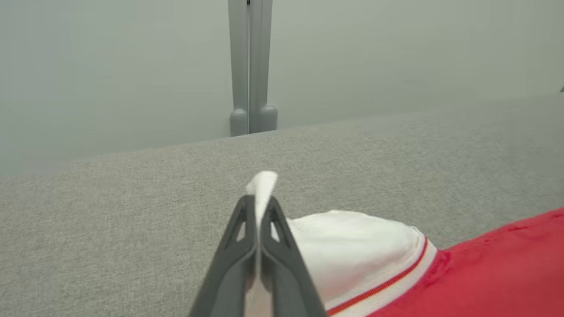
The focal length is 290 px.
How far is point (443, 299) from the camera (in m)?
0.17
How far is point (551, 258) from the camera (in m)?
0.19
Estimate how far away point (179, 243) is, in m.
0.20
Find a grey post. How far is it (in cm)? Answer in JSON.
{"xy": [255, 56], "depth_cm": 54.3}
